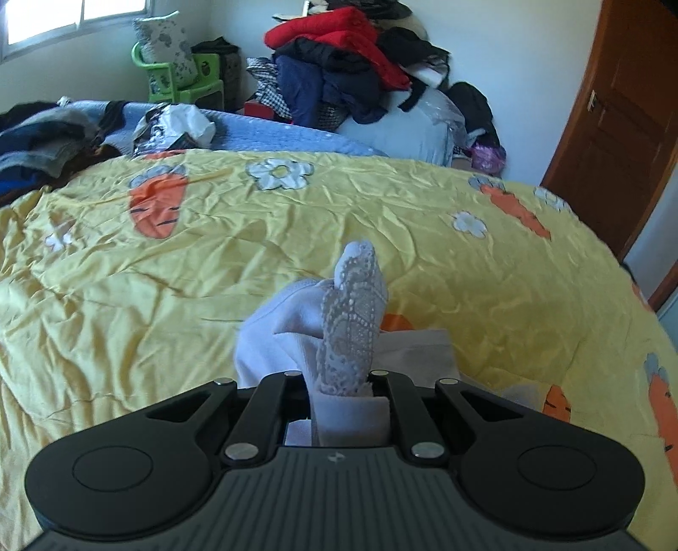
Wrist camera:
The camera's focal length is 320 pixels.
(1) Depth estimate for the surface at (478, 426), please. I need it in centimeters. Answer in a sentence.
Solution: The distance from the camera to the surface at (478, 426) is 6.4 centimeters.
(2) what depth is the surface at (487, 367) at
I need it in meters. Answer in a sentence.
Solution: From the viewpoint of this photo, the surface at (487, 367) is 0.266 meters away.
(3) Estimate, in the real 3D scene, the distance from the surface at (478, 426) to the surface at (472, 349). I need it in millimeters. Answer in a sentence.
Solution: The direct distance between the surface at (478, 426) and the surface at (472, 349) works out to 238 millimeters.
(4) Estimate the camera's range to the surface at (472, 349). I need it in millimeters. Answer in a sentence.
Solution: The estimated depth of the surface at (472, 349) from the camera is 280 millimeters.
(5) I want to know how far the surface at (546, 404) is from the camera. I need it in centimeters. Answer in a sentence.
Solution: The range from the camera to the surface at (546, 404) is 23.7 centimeters.
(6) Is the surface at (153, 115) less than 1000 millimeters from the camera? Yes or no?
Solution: Yes.
